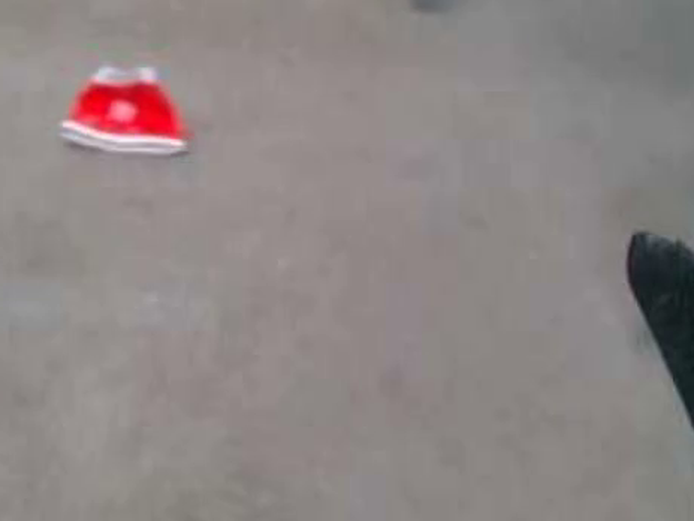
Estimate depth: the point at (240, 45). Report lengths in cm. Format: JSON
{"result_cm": 119.1}
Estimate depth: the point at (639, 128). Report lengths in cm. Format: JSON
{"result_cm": 110.1}
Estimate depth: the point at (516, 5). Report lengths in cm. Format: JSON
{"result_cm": 140.5}
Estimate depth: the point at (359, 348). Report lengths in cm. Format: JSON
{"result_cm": 72.5}
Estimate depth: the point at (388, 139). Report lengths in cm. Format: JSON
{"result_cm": 101.6}
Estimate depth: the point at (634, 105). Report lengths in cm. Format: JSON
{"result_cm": 115.6}
